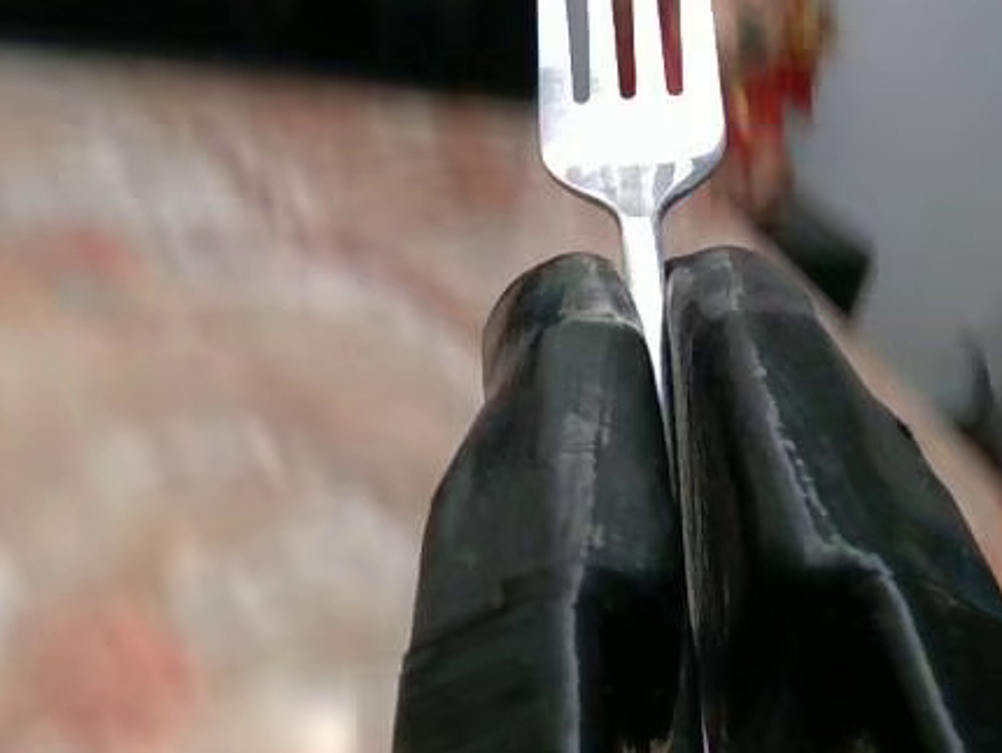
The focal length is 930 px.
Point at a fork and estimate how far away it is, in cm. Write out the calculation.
Pixel: (637, 152)
Opposite edges: (539, 134), (723, 131)
Size in the image = √((723 - 539)² + (134 - 131)²) = 184 px
Real size ≈ 2.3 cm
Depth = focal length · real size / size in the image = 930 · 2.3 / 184 = 11.6 cm
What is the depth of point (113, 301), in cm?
43.8
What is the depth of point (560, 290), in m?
0.086
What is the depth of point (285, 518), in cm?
32.3
